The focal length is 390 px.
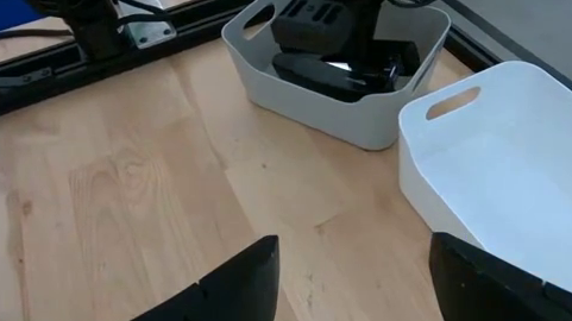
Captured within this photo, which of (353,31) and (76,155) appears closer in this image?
(353,31)

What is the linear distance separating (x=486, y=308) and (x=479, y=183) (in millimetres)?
298

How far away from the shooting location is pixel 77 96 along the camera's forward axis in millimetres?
477

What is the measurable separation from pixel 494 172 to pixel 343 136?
146 millimetres

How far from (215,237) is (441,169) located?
21.6cm

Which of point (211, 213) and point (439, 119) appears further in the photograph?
point (211, 213)

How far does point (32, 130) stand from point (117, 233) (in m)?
0.192

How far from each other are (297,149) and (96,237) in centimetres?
20.1

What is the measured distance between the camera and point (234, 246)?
1.079ft

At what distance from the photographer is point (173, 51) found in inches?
19.96

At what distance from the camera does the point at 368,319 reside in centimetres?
27.8

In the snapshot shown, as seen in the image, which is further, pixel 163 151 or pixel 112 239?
pixel 163 151

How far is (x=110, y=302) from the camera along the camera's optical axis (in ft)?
1.021

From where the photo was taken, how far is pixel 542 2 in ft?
6.507

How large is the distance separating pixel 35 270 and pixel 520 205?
42.3 cm

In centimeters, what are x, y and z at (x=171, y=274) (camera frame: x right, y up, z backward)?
(-9.4, -9.4, -32.1)

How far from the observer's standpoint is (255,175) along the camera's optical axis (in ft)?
1.227

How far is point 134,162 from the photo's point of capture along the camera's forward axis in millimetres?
403

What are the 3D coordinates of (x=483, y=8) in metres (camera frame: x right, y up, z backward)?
(1.050, 0.806, -1.995)

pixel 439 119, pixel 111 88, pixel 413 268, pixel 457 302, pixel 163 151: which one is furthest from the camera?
pixel 111 88

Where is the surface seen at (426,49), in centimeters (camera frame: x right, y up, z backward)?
(14.3, 11.3, -38.5)

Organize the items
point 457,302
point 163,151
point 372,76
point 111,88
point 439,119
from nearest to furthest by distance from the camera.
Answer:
point 457,302
point 439,119
point 372,76
point 163,151
point 111,88

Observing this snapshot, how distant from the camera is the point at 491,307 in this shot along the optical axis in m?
0.070
